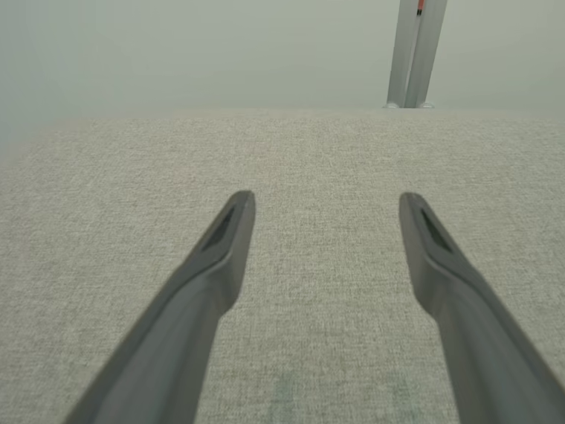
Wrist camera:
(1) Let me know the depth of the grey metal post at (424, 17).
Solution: Close to 55.8 cm.
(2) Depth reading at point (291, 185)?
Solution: It's 25.2 cm away.
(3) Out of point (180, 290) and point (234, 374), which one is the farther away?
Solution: Point (234, 374) is further away.
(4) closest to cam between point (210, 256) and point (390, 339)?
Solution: It's point (210, 256).
